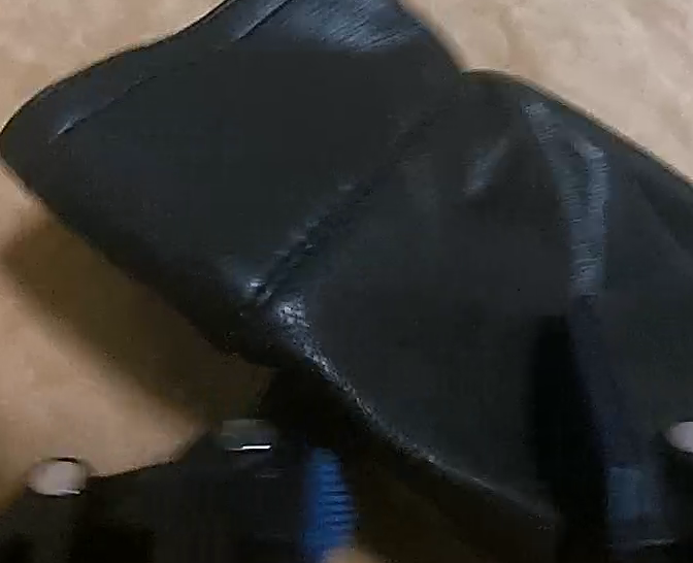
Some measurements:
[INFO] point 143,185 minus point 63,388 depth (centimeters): -2.5
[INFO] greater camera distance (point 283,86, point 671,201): point 671,201
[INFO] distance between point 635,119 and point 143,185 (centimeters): 16.7
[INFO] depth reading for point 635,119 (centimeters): 19.0
